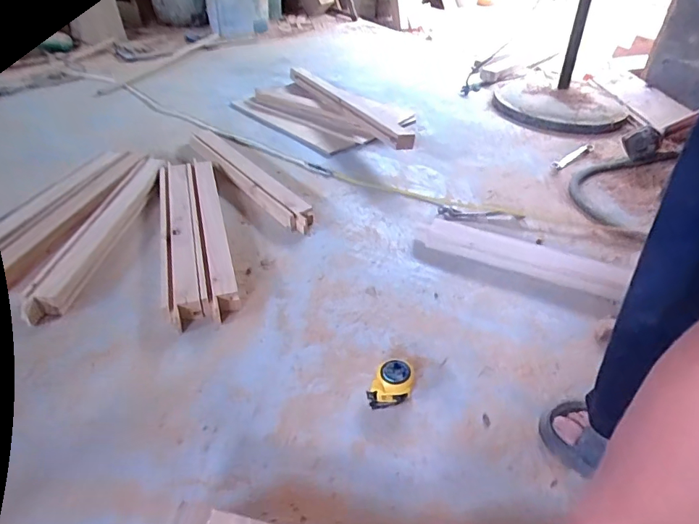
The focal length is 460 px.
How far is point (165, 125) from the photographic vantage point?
54.35 inches

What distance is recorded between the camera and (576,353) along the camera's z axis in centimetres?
74.0

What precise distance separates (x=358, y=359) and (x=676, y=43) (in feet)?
5.033

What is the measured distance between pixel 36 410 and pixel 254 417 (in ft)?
0.943

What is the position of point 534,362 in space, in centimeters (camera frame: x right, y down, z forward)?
(28.5, 15.6, 71.3)

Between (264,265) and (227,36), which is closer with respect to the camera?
(264,265)

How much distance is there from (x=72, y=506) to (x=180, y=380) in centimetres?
18.4

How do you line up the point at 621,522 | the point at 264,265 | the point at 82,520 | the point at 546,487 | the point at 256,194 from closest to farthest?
1. the point at 621,522
2. the point at 82,520
3. the point at 546,487
4. the point at 264,265
5. the point at 256,194

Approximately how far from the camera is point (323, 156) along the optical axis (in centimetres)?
120.6

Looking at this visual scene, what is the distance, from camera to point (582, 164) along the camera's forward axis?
1.238 m

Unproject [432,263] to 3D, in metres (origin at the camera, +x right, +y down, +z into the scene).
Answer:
(0.160, 0.002, 0.887)

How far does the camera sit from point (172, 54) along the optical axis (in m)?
1.809

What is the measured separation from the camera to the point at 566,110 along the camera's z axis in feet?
4.868

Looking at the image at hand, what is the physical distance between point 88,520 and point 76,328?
11.71 inches

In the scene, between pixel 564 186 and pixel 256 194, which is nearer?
pixel 256 194

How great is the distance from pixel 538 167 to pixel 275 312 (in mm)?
877

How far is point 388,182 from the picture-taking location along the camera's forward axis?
113.7 centimetres

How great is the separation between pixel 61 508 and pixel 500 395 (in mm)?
563

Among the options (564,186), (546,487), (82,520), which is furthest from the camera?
(564,186)

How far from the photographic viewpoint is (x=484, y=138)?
4.498 feet

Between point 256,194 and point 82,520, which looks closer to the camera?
point 82,520

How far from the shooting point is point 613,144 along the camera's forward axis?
52.76 inches

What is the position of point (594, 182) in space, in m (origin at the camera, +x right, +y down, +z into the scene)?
(0.611, -0.200, 1.154)
